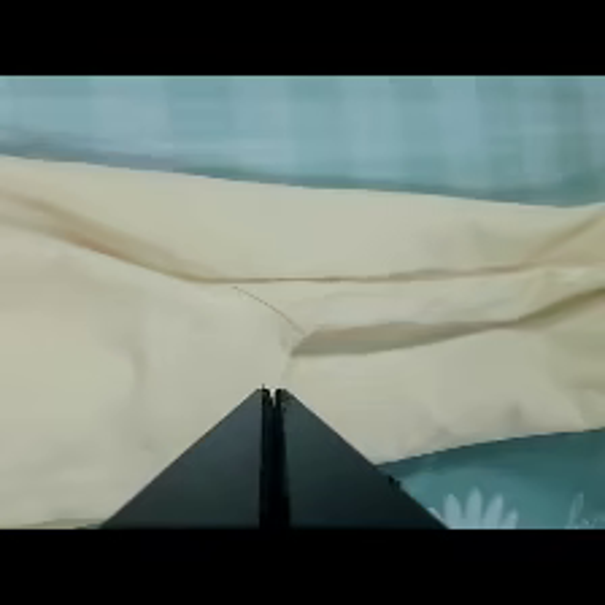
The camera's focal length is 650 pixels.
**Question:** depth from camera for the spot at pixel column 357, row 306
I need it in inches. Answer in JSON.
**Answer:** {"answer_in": 15.5}

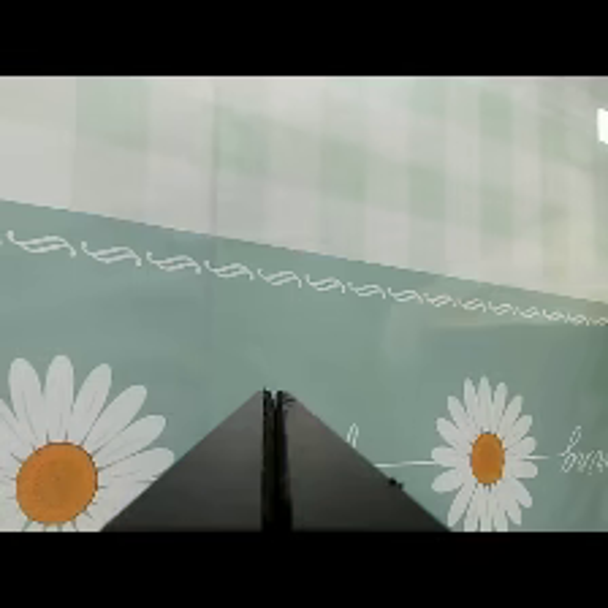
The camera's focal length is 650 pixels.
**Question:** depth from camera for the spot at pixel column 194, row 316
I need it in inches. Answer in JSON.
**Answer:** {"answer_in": 14.0}

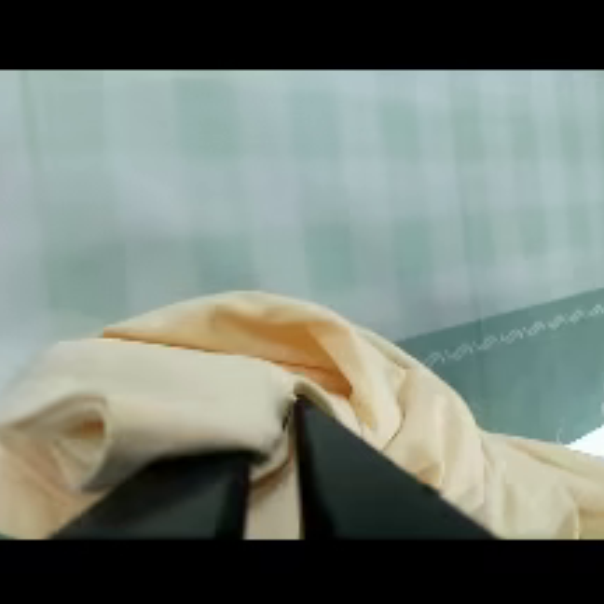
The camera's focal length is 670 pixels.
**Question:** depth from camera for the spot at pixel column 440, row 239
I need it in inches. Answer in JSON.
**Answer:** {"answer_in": 19.0}

